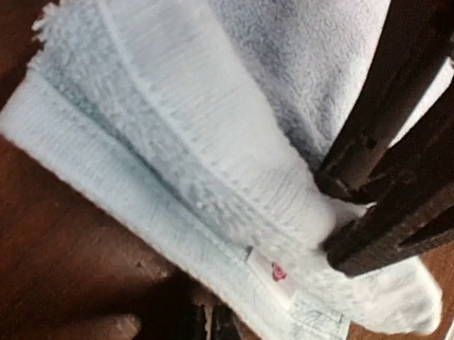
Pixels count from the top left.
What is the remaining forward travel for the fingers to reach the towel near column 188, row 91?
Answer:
1.0 cm
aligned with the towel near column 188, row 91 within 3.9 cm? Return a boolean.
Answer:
false
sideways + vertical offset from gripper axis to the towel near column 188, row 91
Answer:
0.4 cm to the left, 6.5 cm up
